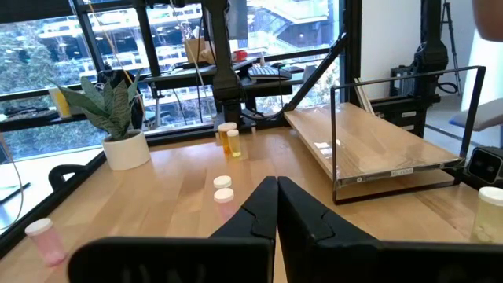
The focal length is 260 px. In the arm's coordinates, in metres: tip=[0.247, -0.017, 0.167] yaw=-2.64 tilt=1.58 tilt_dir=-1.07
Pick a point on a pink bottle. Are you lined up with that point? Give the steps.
Pink bottle: at (41, 232)
Where the gripper would land if lowered straight down: below the image
Offset right in the image ~ -0.298 m
Offset up in the image ~ 0.169 m
Image right, in the arm's axes = (cos(yaw), sin(yaw)) = (cos(-2.64), sin(-2.64)) = (-0.877, -0.481)
Image up, in the arm's axes = (-sin(yaw), cos(yaw)) = (0.481, -0.877)
Move = offset right * image right + offset up * image up = -0.298 * (-0.877, -0.481) + 0.169 * (0.481, -0.877) = (0.343, -0.005) m
Goal = tip + move = (0.247, -0.017) + (0.343, -0.005) = (0.590, -0.022) m
Length of the move = sqrt(0.343**2 + (-0.005)**2) = 0.343 m
Lined up (within 0.02 m)? 0.343 >= 0.02, so no
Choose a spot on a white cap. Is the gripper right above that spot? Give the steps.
White cap: at (224, 195)
Where the gripper would land if lowered straight down: below the image
Offset right in the image ~ -0.063 m
Offset up in the image ~ 0.201 m
Image right, in the arm's axes = (cos(yaw), sin(yaw)) = (cos(-2.64), sin(-2.64)) = (-0.877, -0.481)
Image up, in the arm's axes = (-sin(yaw), cos(yaw)) = (0.481, -0.877)
Move = offset right * image right + offset up * image up = -0.063 * (-0.877, -0.481) + 0.201 * (0.481, -0.877) = (0.152, -0.146) m
Goal = tip + move = (0.247, -0.017) + (0.152, -0.146) = (0.399, -0.163) m
Length of the move = sqrt(0.152**2 + (-0.146)**2) = 0.211 m
Lined up (within 0.02 m)? 0.211 >= 0.02, so no
